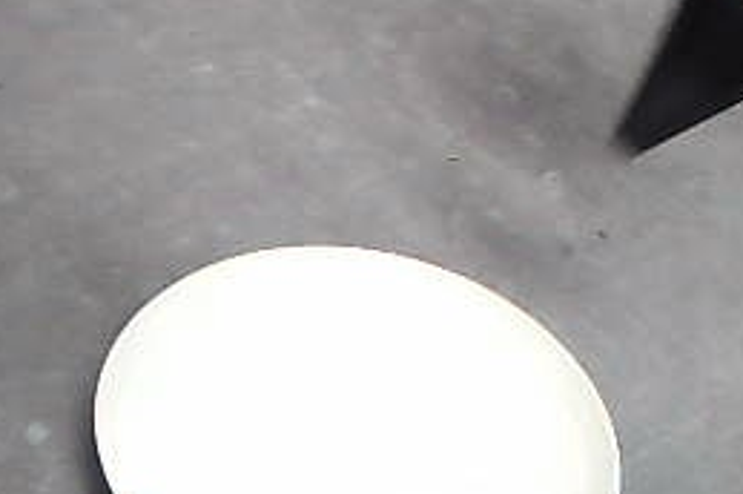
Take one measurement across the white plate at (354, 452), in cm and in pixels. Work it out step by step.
Physical size ≈ 20.4 cm
Edge pixels: (101, 458), (618, 458)
Size in the image = 618 - 101 = 517 px
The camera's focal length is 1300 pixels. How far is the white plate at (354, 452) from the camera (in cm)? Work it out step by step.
Depth = focal length · physical size / size in the image = 1300 · 20.4 / 517 = 51.3 cm
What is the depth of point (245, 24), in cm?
72.1
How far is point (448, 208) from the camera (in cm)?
64.1
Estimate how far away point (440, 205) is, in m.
0.640
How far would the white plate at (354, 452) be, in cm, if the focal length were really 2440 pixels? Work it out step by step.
Depth = focal length · physical size / size in the image = 2440 · 20.4 / 517 = 96.3 cm
